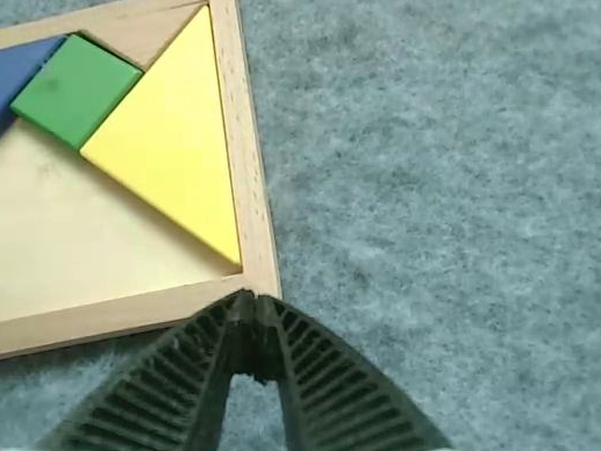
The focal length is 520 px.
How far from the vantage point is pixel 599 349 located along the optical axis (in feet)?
0.463

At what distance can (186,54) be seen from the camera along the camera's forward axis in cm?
17.5

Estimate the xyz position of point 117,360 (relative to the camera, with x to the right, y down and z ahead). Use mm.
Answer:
(-54, 40, 157)

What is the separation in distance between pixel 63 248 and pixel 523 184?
144 mm

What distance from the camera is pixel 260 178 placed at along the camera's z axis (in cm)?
15.9

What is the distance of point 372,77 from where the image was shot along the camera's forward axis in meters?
0.174

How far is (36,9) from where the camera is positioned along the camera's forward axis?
204 millimetres

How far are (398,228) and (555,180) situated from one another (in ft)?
0.157

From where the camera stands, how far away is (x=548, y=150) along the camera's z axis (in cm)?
15.9

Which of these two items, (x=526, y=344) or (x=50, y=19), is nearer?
(x=526, y=344)

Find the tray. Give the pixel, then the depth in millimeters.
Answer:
(44, 335), 154 millimeters

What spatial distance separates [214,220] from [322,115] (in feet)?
0.166

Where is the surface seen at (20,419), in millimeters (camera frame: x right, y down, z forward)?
(-82, 57, 155)

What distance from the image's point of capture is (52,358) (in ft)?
0.522

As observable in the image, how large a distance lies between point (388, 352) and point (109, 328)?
80 mm

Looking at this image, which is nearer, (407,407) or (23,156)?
(407,407)

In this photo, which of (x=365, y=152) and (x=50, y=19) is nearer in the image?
(x=365, y=152)

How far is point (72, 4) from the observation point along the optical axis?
202 mm
